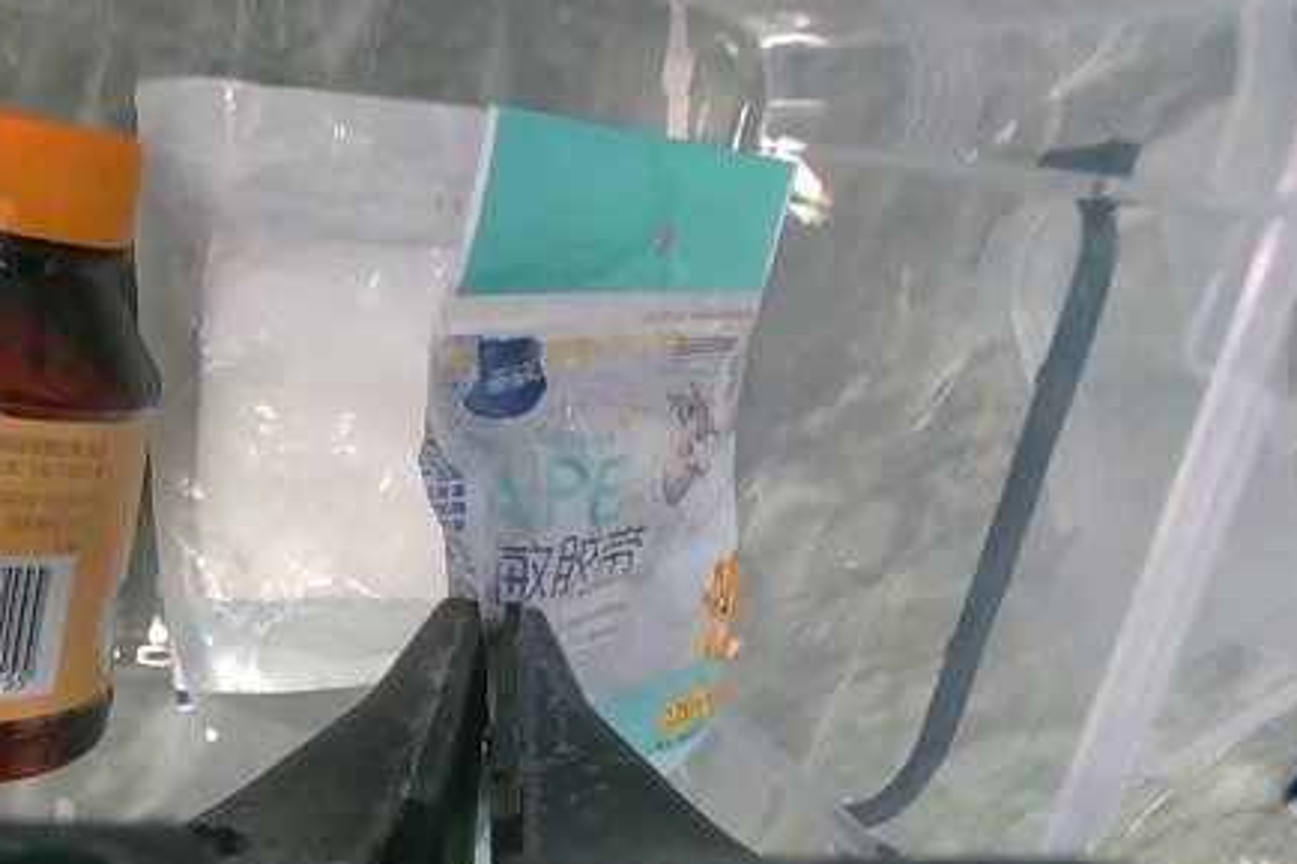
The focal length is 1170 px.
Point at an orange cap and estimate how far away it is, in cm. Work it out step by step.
Pixel: (13, 171)
Edges: (23, 236), (46, 121)
Span in pixels = √((46 - 23)² + (236 - 121)²) = 117 px
Actual span ≈ 1.6 cm
Distance from the camera = focal length · actual span / span in pixels = 1170 · 1.6 / 117 = 16.0 cm
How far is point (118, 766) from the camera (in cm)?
23.2
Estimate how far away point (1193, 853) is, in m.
0.348
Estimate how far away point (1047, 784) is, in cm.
31.8
